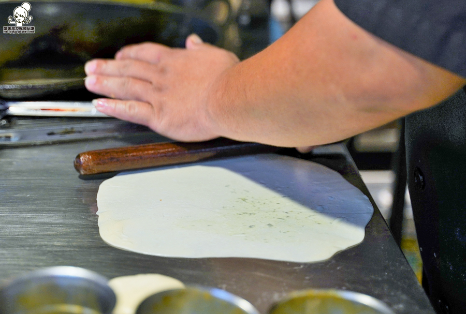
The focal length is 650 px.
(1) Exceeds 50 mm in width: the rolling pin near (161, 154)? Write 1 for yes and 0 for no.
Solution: 0
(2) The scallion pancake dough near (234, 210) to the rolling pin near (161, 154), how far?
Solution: approx 14.3 cm
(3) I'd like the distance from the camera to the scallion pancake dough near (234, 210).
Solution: Roughly 76.8 cm from the viewpoint.
